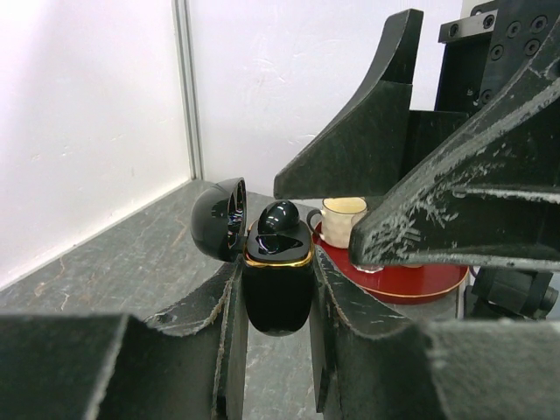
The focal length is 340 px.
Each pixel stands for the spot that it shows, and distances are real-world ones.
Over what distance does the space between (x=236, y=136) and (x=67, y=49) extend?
0.414 m

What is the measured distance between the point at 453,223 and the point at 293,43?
0.750 meters

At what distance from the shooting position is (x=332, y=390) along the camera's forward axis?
0.076m

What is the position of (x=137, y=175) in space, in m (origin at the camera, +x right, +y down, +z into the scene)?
(-0.359, -0.088, 0.832)

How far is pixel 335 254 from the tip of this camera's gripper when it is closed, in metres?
0.543

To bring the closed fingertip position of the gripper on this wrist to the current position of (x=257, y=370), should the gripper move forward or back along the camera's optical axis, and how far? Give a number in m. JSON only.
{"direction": "forward", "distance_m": 0.309}

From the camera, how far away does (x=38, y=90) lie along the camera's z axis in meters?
0.587

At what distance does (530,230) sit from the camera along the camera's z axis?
4.60 inches

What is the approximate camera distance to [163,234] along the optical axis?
734mm

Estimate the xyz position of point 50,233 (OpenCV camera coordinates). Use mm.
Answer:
(-459, 43, 663)

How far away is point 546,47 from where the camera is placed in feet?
0.330

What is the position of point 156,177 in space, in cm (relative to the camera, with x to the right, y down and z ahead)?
(-33.7, -8.9, 89.3)

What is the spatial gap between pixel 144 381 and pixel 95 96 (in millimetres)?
784

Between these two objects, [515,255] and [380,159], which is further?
[380,159]

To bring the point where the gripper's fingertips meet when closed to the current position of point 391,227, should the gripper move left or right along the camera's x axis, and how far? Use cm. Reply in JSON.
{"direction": "right", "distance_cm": 3.2}

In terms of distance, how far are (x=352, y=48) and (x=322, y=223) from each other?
369 mm

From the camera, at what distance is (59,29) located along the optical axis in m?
0.596

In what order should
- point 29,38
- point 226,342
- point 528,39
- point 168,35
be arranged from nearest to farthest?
point 226,342, point 528,39, point 29,38, point 168,35

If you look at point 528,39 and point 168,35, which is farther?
point 168,35

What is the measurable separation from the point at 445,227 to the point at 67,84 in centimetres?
73.3

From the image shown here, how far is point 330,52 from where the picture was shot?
0.730m

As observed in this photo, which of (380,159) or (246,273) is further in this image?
(380,159)

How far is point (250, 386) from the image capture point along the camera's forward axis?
1.435 feet

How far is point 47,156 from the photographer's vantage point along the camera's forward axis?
0.627 metres

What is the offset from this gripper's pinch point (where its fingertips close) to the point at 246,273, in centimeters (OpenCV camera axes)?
(-1.1, 0.2, -3.3)

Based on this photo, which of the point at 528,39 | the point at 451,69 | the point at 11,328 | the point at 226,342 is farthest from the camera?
the point at 451,69

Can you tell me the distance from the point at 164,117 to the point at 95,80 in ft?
0.681
